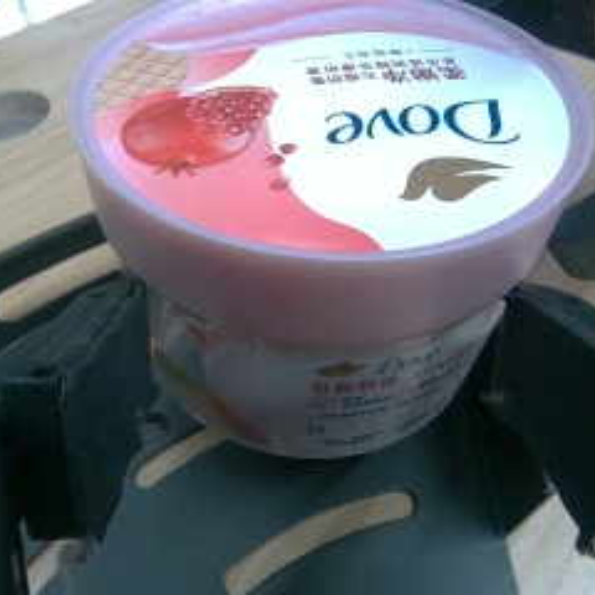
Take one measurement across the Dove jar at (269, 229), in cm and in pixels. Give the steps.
Actual span ≈ 6.6 cm
Edges: (105, 229), (551, 229)
Apparent span = 551 - 105 = 446 px
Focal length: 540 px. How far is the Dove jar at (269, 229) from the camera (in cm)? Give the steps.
Depth = focal length * actual span / apparent span = 540 * 6.6 / 446 = 8.0 cm
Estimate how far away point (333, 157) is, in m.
0.078
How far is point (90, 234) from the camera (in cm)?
17.6
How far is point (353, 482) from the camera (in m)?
0.155
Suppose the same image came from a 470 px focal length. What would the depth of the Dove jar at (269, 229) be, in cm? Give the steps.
Depth = focal length * actual span / apparent span = 470 * 6.6 / 446 = 7.0 cm
